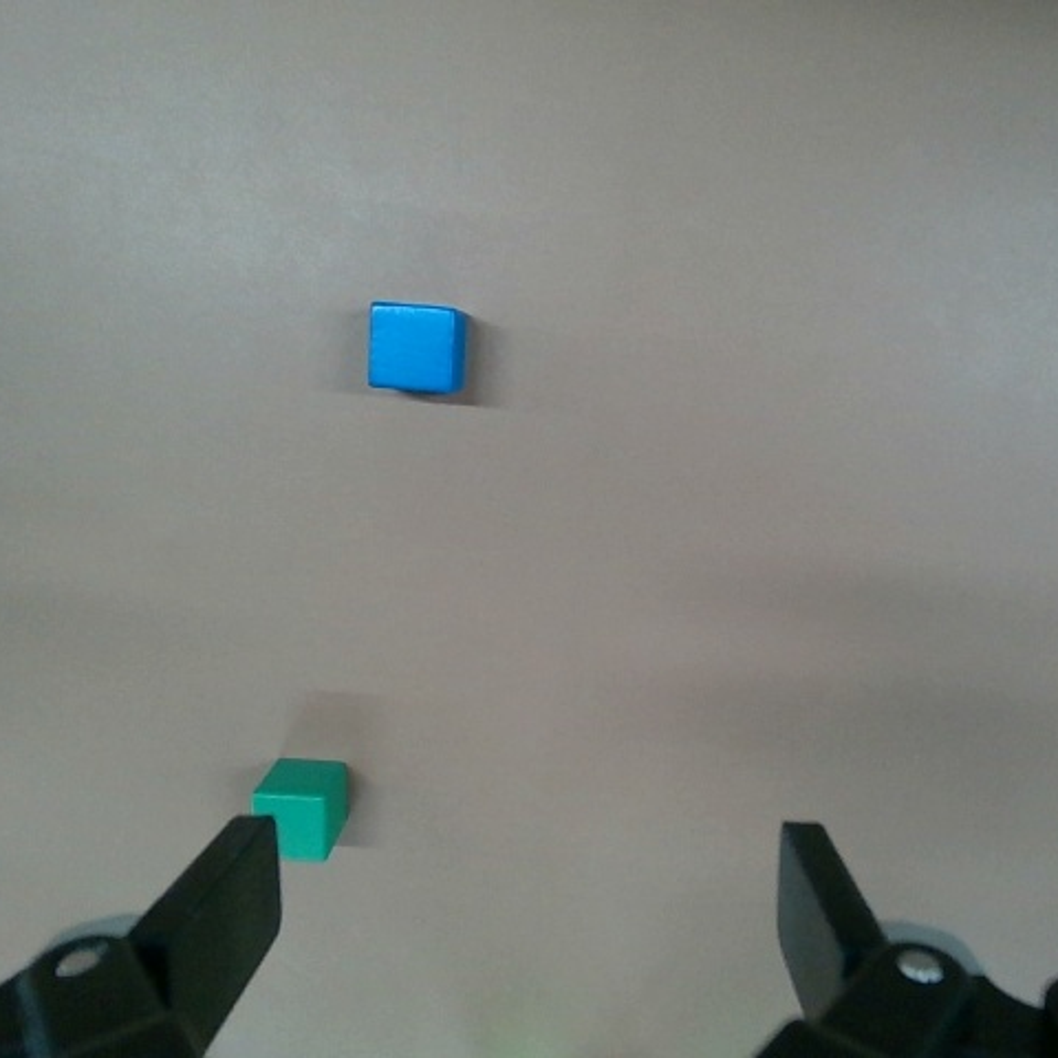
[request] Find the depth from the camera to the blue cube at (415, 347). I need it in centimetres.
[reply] 49.9cm
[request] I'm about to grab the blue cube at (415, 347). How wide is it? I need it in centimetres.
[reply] 5.4cm
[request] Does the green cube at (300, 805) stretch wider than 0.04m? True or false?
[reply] True
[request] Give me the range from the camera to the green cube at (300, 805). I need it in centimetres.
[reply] 56.1cm
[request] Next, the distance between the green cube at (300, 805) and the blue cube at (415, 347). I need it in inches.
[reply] 12.2in
